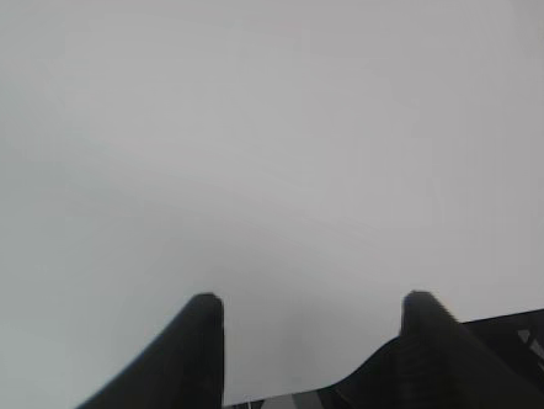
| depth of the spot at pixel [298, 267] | 36.9 cm. |
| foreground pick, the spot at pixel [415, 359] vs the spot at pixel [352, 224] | The spot at pixel [415, 359]. |
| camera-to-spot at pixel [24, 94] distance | 35.0 cm. |
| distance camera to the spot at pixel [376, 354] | 38.6 cm. |
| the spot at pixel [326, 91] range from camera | 36.4 cm. |
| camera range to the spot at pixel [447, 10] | 36.7 cm. |
